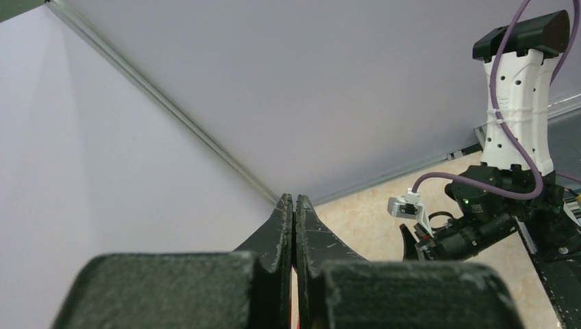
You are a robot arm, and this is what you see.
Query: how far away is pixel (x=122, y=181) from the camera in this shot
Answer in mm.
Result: 740 millimeters
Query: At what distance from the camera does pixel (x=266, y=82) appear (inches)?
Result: 32.8 inches
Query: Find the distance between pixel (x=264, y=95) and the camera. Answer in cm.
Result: 86.3 centimeters
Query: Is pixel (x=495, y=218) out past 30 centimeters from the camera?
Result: yes
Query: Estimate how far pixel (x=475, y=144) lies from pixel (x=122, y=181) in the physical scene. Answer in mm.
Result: 983 millimeters
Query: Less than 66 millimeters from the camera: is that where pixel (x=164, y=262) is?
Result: yes
